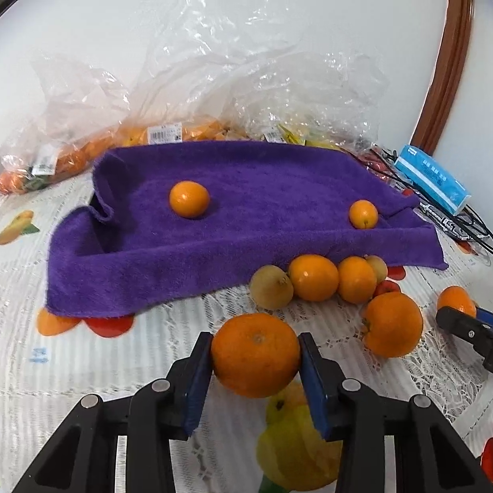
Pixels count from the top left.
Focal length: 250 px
<question>If the image is rotated 180 degrees, which side of the blue tissue pack does the large orange at (x=255, y=352) end up on: left or right?</question>
<answer>right</answer>
<question>Zoomed in at the top of this image and scrolling down, which of the blue tissue pack or the large orange at (x=255, y=352) comes into view first?</question>
<answer>the blue tissue pack</answer>
<question>Scanning the picture right to left like Arabic text, which would you reach first, the blue tissue pack or the large orange at (x=255, y=352)?</question>
<answer>the blue tissue pack</answer>
<question>Which of the large orange at (x=255, y=352) or the blue tissue pack could a straight wire from the camera reach only using the longer length?</question>
<answer>the blue tissue pack</answer>
<question>If a ripple spread out evenly in all directions from the camera, which object would it pass second, the large orange at (x=255, y=352) or the blue tissue pack?</question>
<answer>the blue tissue pack</answer>
